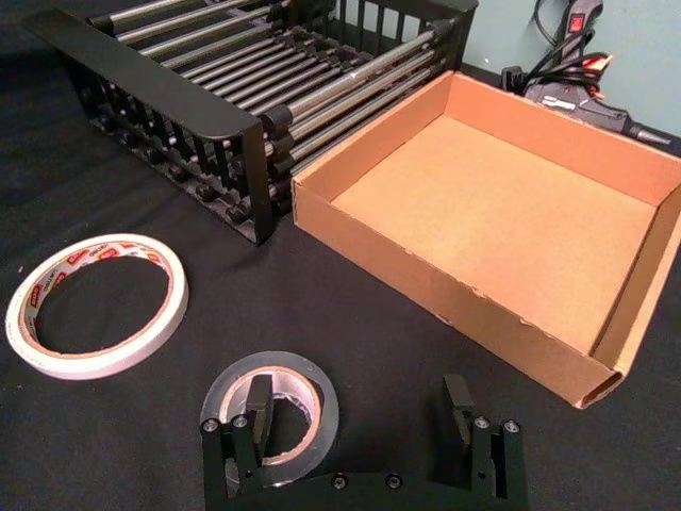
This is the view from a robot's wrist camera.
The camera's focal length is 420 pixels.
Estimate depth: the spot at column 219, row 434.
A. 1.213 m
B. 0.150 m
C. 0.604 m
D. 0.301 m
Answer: B. 0.150 m
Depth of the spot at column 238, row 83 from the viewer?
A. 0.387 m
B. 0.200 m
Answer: A. 0.387 m
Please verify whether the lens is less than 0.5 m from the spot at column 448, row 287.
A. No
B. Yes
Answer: B. Yes
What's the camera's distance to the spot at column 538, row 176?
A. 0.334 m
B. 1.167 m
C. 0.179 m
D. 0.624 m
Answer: A. 0.334 m
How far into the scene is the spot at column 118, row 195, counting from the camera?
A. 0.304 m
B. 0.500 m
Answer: A. 0.304 m
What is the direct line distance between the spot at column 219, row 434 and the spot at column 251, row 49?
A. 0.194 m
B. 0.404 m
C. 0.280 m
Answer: B. 0.404 m
